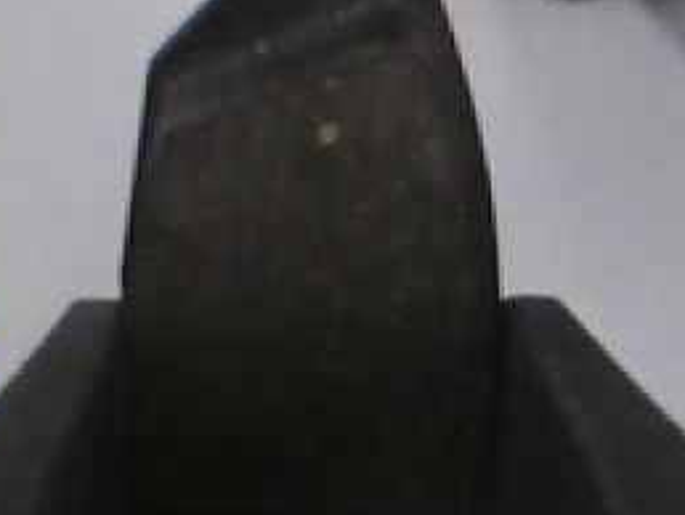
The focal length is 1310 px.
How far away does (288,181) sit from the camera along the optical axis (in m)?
0.11

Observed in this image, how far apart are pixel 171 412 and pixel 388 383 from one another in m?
0.02

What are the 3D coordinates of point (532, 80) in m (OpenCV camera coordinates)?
(0.246, -0.227, 1.684)

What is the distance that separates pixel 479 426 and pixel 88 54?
151.9 cm

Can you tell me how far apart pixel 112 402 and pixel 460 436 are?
0.03m

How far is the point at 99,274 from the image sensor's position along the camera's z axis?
4.500ft

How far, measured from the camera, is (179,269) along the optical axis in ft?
0.37

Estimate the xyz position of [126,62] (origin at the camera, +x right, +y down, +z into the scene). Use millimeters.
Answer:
(-266, -237, 1580)

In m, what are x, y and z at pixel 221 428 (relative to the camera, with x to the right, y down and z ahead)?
(-0.011, 0.015, 0.117)

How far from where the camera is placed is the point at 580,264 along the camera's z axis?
4.912 feet

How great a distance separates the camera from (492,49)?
1711 millimetres

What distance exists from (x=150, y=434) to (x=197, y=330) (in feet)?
0.03

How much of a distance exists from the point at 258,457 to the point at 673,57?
172.1 centimetres

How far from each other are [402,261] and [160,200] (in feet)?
0.07

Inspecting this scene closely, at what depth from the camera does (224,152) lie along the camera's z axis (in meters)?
0.11

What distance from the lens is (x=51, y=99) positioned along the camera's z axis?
1.52 metres

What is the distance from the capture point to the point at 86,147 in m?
1.48

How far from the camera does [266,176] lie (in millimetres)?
111
